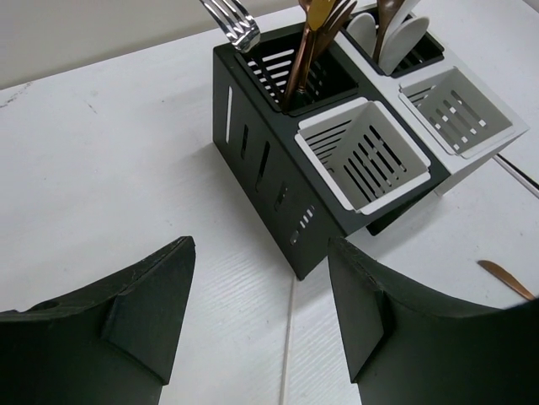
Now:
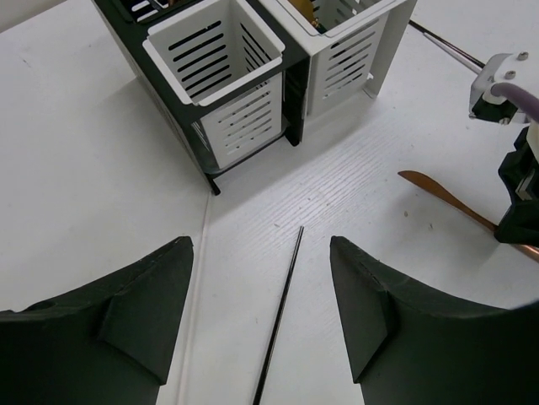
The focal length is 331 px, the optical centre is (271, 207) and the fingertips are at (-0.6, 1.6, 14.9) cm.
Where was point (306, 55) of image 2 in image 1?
[448, 173]
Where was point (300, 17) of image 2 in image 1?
[437, 135]
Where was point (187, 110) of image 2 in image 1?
[349, 217]
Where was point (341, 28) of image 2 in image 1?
[474, 150]
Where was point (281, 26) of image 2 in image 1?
[422, 141]
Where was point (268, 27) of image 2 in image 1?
[412, 141]
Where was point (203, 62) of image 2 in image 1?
[319, 150]
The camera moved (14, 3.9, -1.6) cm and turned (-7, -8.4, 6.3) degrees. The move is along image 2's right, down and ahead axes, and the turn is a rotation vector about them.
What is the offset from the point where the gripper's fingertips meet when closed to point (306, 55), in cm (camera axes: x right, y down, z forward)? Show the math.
Same point in image 1: (448, 173)
Lens distortion: small
Corrected for the turn = (448, 173) rotated by (7, 8.4, -6.3) degrees = (514, 101)
Disparity in x = 514 − 306 = 208 px
Pixels from centre = 514 − 271 = 243 px
Depth = (focal length × move right − pixels from centre × move ahead) / disparity = (331 × 14 − 243 × (-1.6)) / 208 = (4634 − (-388.8)) / 208 = 5022.8 / 208 = 24.1 cm
Right of the camera = (x − centre x) × depth / focal length = (306 − 271) × 24.1 / 331 = 2.5 cm
Down from the camera = (y − centre y) × depth / focal length = (55 − 207) × 24.1 / 331 = -11.1 cm
From the fingertips = (right, down, depth) − fingertips = (2.5, -11.1, 24.1) − (-0.6, 1.6, 14.9) = (3.1, -12.7, 9.2) cm
Would the fingertips close on that exact spot? no
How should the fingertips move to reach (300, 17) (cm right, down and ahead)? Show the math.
Same point in image 1: (437, 135)
Lens distortion: small
Corrected for the turn = (437, 135) rotated by (7, 8.4, -6.3) degrees = (499, 59)
Disparity in x = 499 − 300 = 199 px
Pixels from centre = 499 − 271 = 228 px
Depth = (focal length × move right − pixels from centre × move ahead) / disparity = (331 × 14 − 228 × (-1.6)) / 199 = (4634 − (-364.8)) / 199 = 4998.8 / 199 = 25.1 cm
Right of the camera ≈ 2.2 cm
Down from the camera ≈ -14.6 cm
From the fingertips = (right, down, depth) − fingertips = (2.2, -14.6, 25.1) − (-0.6, 1.6, 14.9) = (2.8, -16.2, 10.2) cm
Would the fingertips close on that exact spot? no
